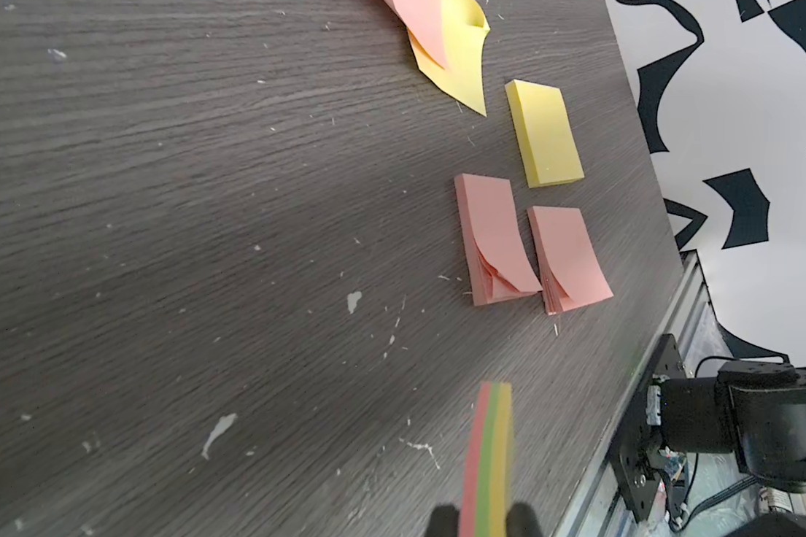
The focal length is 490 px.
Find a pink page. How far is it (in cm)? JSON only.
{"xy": [496, 259], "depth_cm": 30.2}
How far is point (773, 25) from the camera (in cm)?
59.0
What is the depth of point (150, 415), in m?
0.156
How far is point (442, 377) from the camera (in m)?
0.262
